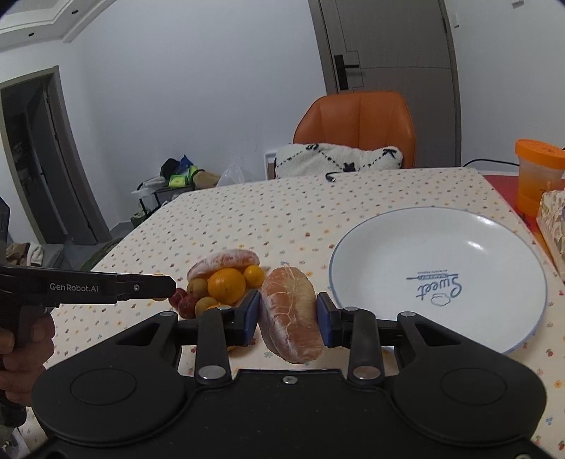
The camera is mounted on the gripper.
(1) Pixel column 197, row 125 is less than 0.9 m from camera, true?
Solution: no
(2) Compare the depth of pixel column 136, row 72 and pixel column 336, row 53; which is closer to the camera?
Solution: pixel column 336, row 53
(3) Between pixel column 432, row 152 and pixel column 452, row 104, which is further from where the shot was taken?
Solution: pixel column 432, row 152
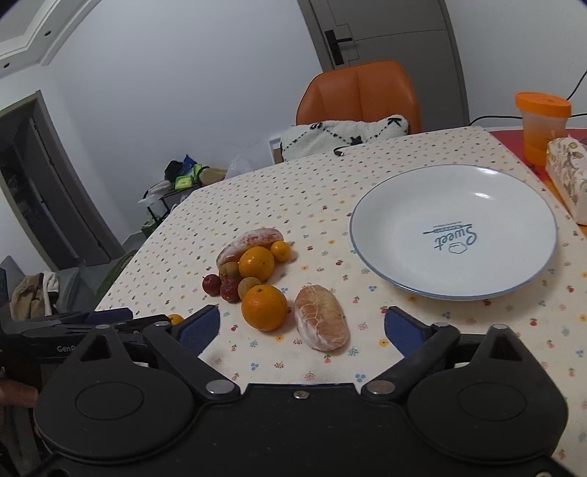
(4) Pixel column 180, row 96 is less than 1 m from camera, true?
Solution: no
(5) Compare the depth of pixel column 161, row 133 and pixel column 152, row 59; which is closer to the camera?
Solution: pixel column 152, row 59
